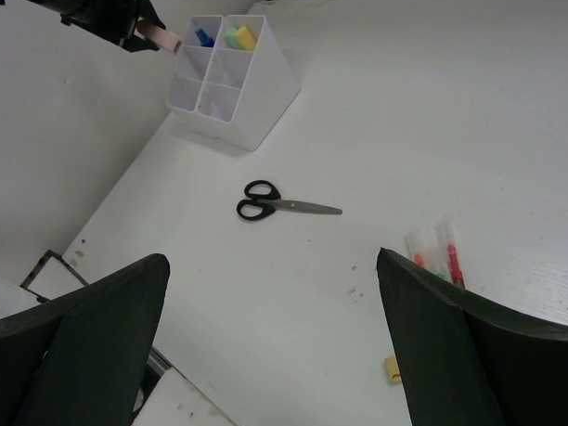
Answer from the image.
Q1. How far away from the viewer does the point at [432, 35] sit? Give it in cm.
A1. 53.9 centimeters.

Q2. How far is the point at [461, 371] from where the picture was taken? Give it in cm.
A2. 7.9 centimeters.

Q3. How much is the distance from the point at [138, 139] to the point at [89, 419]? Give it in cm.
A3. 75.9 centimeters.

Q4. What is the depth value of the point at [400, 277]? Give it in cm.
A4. 12.0 centimeters.

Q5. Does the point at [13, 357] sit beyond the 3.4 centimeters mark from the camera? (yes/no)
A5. Yes.

